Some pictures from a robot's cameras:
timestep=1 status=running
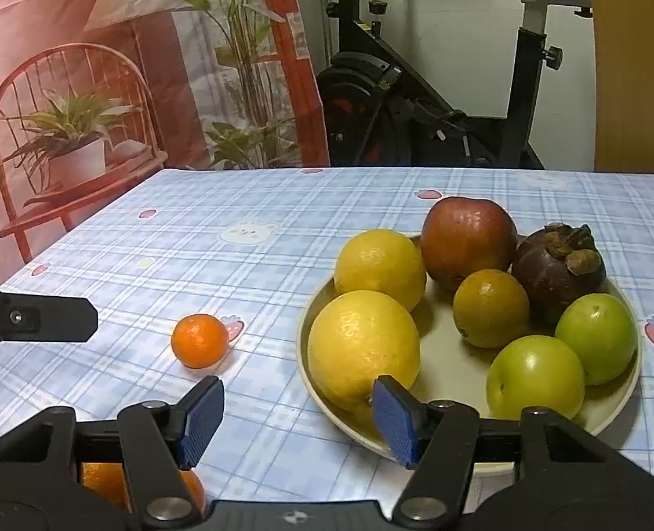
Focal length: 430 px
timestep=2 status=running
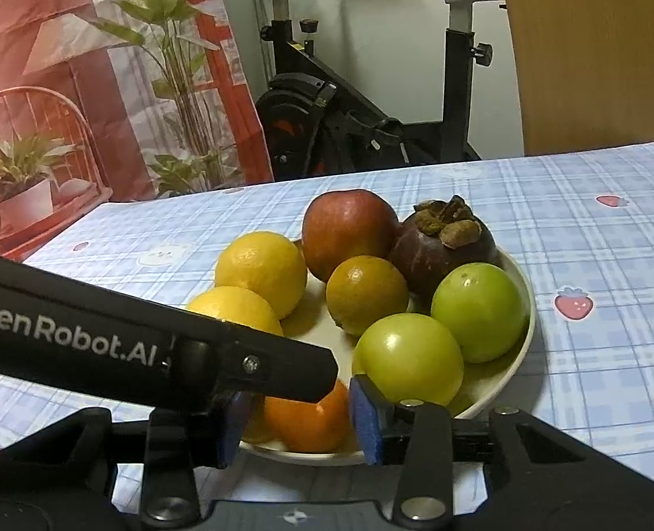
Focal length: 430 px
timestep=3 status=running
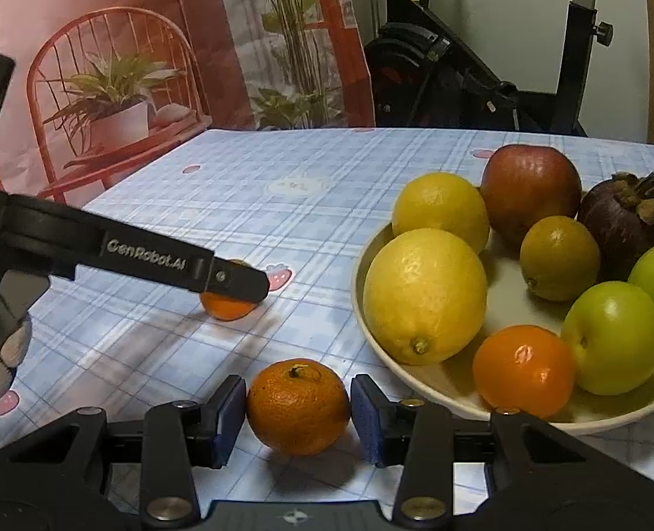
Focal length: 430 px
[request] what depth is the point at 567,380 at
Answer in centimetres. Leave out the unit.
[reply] 13.8
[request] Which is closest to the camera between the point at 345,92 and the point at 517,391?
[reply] point at 517,391
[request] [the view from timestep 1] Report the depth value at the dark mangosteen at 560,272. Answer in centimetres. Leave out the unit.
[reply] 20.9
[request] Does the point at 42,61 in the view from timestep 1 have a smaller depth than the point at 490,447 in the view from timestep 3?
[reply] No
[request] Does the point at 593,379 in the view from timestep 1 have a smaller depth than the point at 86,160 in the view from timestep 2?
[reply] Yes
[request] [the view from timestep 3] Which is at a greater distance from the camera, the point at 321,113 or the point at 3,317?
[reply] point at 321,113
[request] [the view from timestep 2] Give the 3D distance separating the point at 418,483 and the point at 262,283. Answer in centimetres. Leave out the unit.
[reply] 18.4
